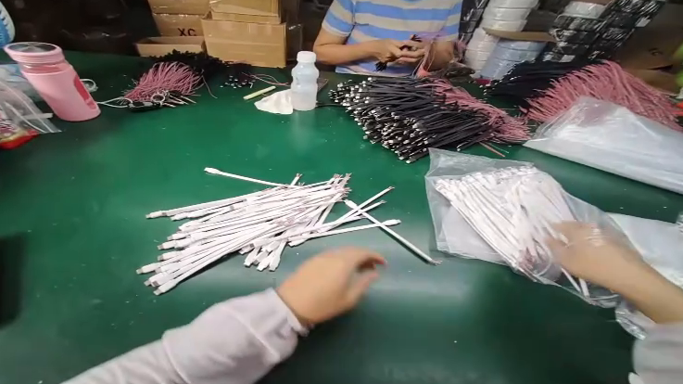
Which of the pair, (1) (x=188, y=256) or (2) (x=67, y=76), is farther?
(2) (x=67, y=76)

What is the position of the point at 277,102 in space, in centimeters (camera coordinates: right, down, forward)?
(-18.6, -33.5, 85.8)

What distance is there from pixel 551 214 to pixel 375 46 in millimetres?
1100

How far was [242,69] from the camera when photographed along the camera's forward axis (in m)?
1.058

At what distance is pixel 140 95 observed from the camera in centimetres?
76.8

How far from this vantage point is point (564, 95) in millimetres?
1110

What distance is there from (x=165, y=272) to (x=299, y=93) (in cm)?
66.3

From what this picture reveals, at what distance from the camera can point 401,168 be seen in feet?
2.187

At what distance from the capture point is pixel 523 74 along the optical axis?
1.154 m

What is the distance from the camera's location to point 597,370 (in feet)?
1.132

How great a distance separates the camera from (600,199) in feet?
2.407

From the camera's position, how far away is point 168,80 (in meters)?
0.832

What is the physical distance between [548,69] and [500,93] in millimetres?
218

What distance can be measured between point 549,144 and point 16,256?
3.717 ft

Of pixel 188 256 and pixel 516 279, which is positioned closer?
pixel 188 256

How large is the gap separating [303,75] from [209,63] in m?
0.444

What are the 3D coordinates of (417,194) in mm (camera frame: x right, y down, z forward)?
(145, 9, 588)

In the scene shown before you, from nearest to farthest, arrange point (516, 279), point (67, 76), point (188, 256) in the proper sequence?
point (188, 256) < point (516, 279) < point (67, 76)

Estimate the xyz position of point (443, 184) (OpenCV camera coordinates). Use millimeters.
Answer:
(199, -15, 611)

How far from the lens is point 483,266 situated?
45.7 cm

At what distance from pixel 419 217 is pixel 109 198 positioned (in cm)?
55.2

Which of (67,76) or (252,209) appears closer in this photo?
(252,209)

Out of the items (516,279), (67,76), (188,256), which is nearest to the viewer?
(188,256)
